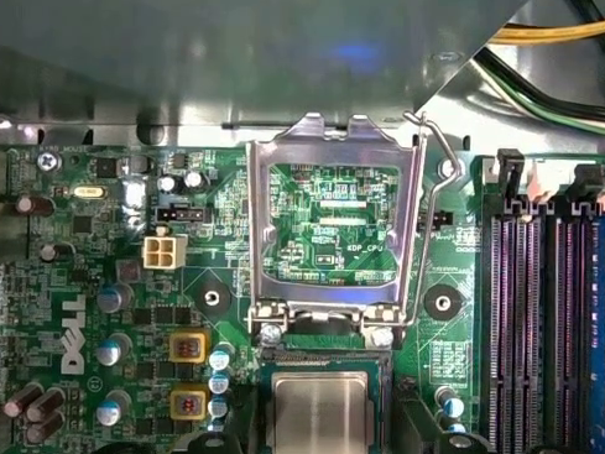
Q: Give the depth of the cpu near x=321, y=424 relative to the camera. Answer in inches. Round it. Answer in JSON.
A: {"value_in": 6}
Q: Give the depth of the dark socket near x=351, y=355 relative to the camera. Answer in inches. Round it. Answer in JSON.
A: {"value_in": 6}
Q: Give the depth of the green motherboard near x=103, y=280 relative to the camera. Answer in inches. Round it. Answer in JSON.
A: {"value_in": 6}
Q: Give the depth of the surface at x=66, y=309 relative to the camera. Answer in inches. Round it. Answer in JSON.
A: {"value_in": 6}
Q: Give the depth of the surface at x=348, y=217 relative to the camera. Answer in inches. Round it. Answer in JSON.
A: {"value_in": 6}
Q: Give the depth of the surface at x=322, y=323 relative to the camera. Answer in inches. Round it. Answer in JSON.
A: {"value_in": 6}
